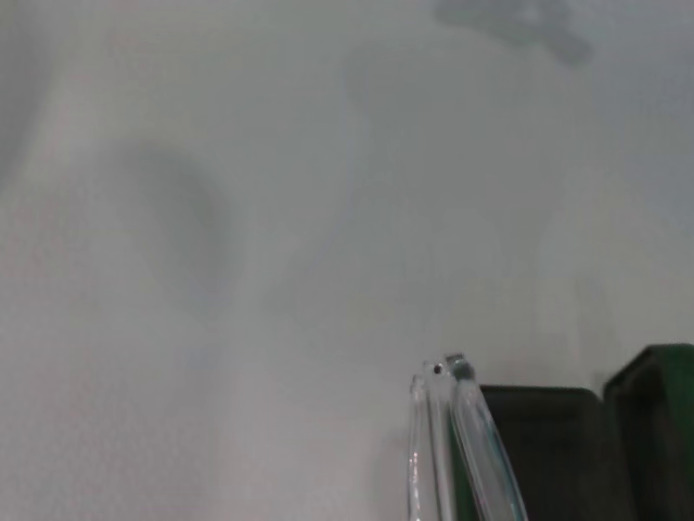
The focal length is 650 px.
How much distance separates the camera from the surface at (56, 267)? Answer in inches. Around 11 in
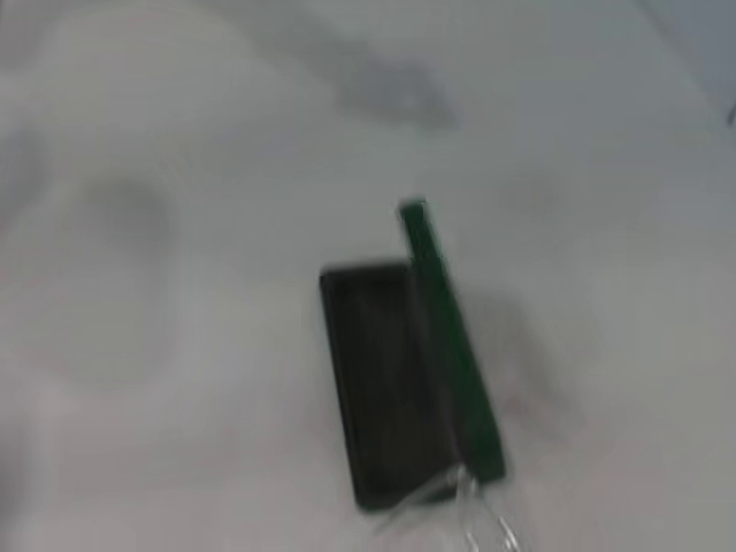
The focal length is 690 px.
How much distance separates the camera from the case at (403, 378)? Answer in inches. Around 17 in
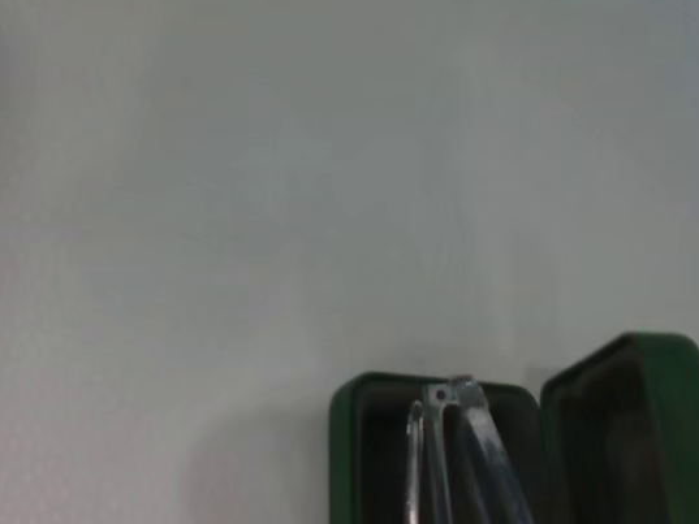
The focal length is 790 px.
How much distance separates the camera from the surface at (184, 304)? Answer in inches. Around 9 in
